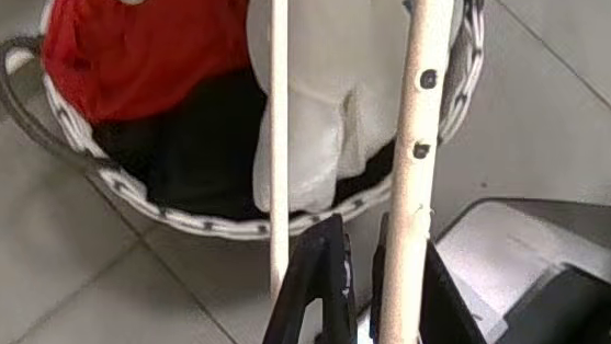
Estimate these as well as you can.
Along the camera's viewing axis, the spot at pixel (204,258) is 34.3 inches out.
From where the picture was taken, the spot at pixel (502,295) is about 25.3 inches away.
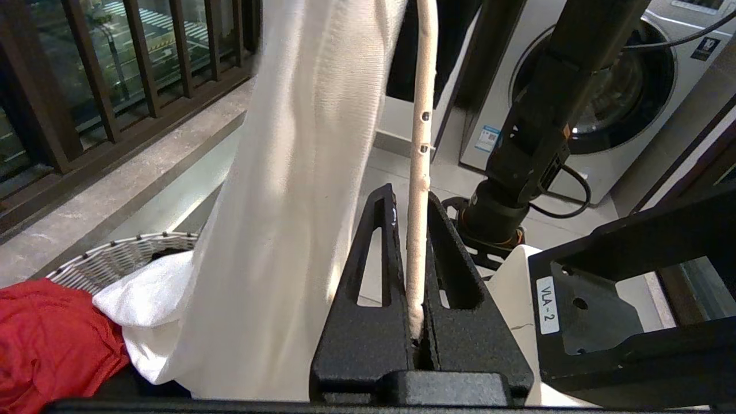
Along the camera's viewing axis, the spot at pixel (71,164) is 28.5 inches out.
From where the picture was taken, the spot at pixel (117,54) is about 30.6 inches away.
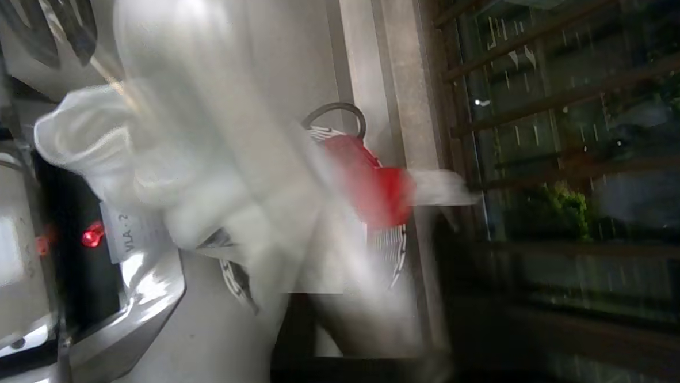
Along the camera's viewing axis, the spot at pixel (641,211) is 22.5 inches out.
From where the picture was taken, the spot at pixel (630,363) is about 23.5 inches away.
